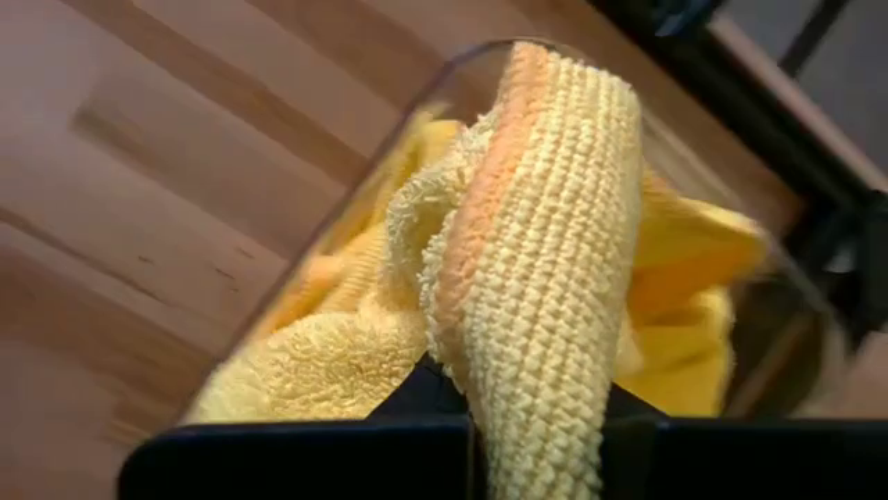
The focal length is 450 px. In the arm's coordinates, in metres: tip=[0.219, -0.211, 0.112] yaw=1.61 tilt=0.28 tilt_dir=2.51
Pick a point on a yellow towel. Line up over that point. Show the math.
Yellow towel: at (476, 270)
Spot straight below the gripper: (431, 256)
Error right in the picture ≈ -0.013 m, ignoring height (the point only appears right of the landing spot because of the viewpoint)
Error up in the picture ≈ 0.021 m, ignoring height (the point only appears below the landing spot because of the viewpoint)
Picture right, in the arm's axes = (cos(yaw), sin(yaw)) = (cos(1.61), sin(1.61)) = (-0.039, 0.999)
Picture up, in the arm's axes = (-sin(yaw), cos(yaw)) = (-0.999, -0.039)
Move = error right * picture right + error up * picture up = -0.013 * (-0.039, 0.999) + 0.021 * (-0.999, -0.039) = (-0.020, -0.014) m
New position = tip + move = (0.219, -0.211) + (-0.020, -0.014) = (0.199, -0.225) m
Distance to move = sqrt((-0.020)^2 + (-0.014)^2) = 0.024 m
Lined up to begin with (within 0.02 m)? 0.024 >= 0.02, so no
